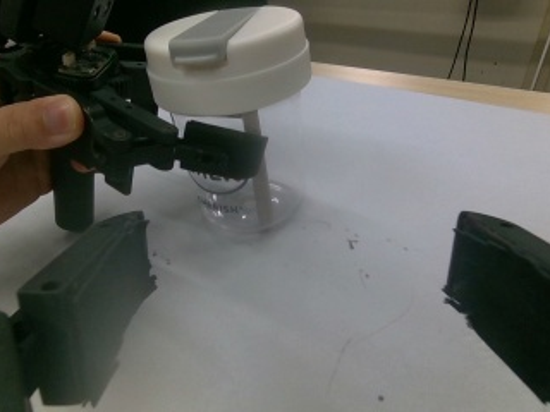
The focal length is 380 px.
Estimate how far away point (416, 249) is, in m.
0.207
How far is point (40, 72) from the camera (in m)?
0.170
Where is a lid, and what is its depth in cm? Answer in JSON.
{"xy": [227, 55], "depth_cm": 15.5}
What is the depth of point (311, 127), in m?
0.333
